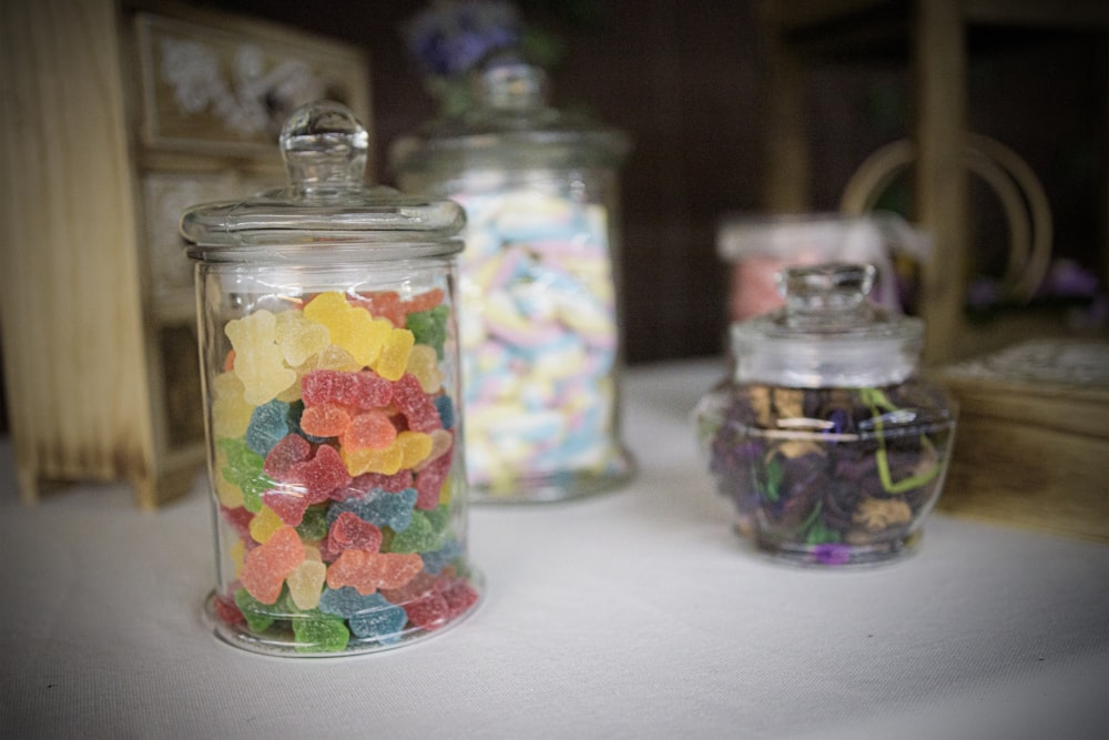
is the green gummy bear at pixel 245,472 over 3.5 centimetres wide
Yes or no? No
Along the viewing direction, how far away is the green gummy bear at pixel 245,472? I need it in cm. 53.0 centimetres
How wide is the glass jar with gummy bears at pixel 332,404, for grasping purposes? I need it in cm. 9.1 centimetres
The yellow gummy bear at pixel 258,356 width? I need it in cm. 1.7 centimetres
